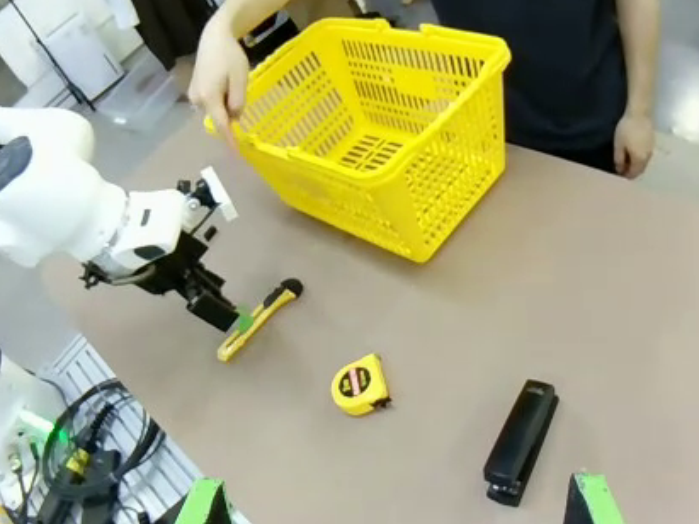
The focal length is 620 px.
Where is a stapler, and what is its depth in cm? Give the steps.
Location: (521, 441)
Edges: (496, 500), (542, 381)
Size in the image = √((542 - 496)² + (500 - 381)²) = 128 px
True size ≈ 12.1 cm
Depth = focal length × true size / size in the image = 620 × 12.1 / 128 = 58.6 cm
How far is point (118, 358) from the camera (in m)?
0.857
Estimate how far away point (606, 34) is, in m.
0.831
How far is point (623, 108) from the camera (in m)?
0.935
